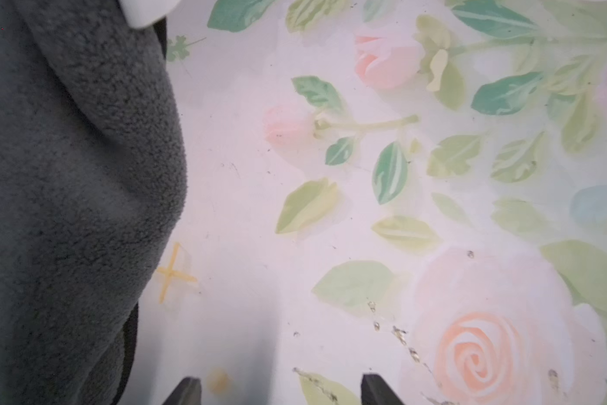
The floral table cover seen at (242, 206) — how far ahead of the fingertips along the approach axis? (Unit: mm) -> About 96 mm.
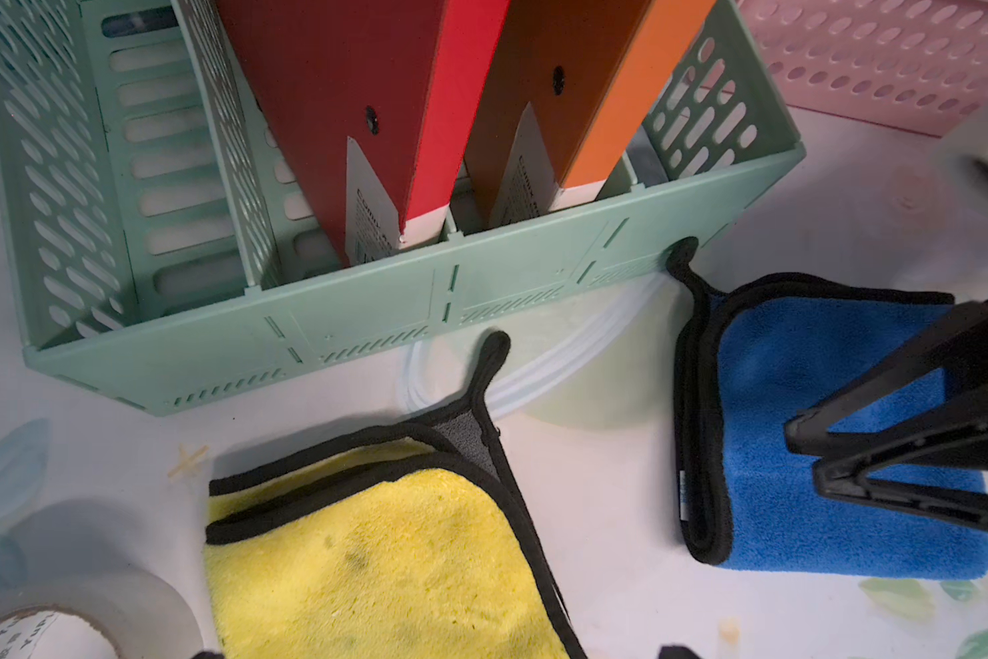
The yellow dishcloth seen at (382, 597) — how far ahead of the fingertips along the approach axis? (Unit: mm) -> About 86 mm.
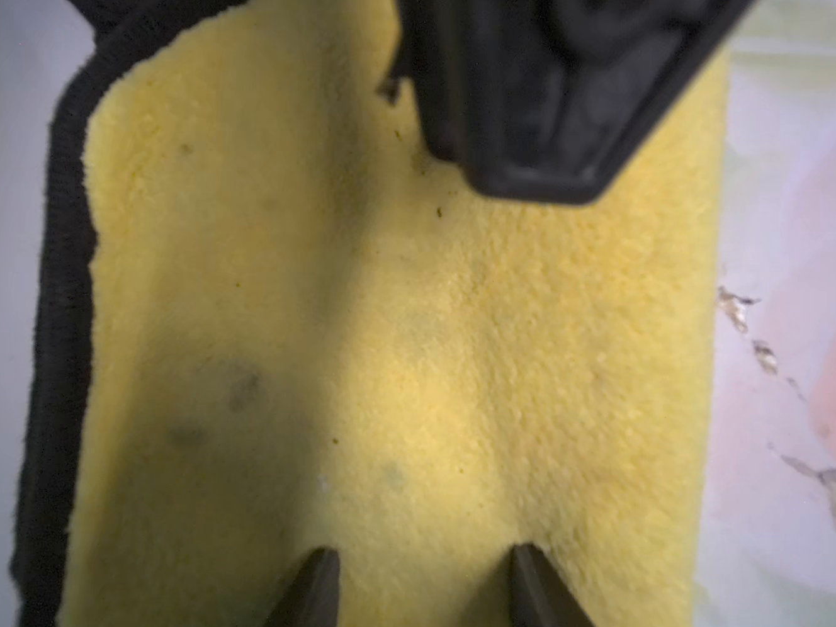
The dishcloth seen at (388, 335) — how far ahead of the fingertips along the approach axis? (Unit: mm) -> About 19 mm.
